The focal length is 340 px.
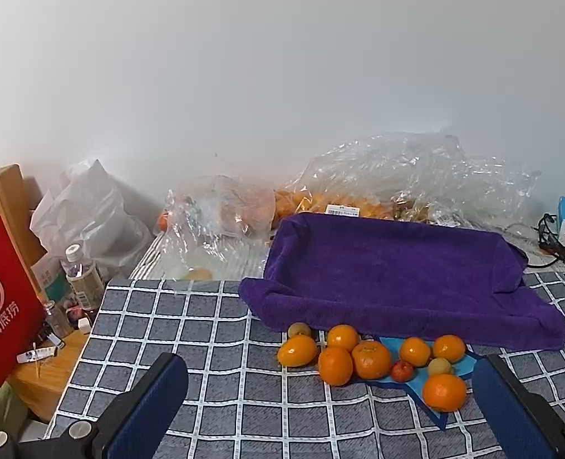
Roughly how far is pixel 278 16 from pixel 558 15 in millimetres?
551

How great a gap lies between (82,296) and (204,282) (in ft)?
0.852

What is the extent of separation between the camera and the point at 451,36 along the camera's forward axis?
491 millimetres

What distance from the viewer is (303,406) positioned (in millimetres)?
292

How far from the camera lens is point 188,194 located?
21.38 inches

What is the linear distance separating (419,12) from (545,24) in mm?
269

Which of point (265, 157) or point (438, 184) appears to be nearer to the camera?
point (438, 184)

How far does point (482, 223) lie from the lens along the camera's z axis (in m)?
0.529

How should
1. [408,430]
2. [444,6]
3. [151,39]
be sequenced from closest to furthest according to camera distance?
[408,430], [444,6], [151,39]

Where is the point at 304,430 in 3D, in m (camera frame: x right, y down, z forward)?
(0.015, 0.178, 0.268)

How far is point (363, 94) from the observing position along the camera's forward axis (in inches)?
22.49

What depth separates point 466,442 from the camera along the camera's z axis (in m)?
0.231

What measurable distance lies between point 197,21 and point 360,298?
1.823 feet

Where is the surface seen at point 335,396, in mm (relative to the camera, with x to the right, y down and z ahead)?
(48, 160, 299)

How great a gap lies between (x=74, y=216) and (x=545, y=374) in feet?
2.489

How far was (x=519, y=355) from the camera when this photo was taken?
306 millimetres

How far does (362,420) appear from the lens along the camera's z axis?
270mm

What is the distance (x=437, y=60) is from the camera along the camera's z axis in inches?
20.39

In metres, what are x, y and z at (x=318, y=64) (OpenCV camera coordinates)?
(0.056, -0.295, 0.558)

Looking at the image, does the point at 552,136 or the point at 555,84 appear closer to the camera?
the point at 555,84

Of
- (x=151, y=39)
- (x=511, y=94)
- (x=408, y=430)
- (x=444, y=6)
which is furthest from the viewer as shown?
(x=151, y=39)

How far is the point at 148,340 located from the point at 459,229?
473 millimetres

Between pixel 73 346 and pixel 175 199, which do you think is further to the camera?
pixel 73 346
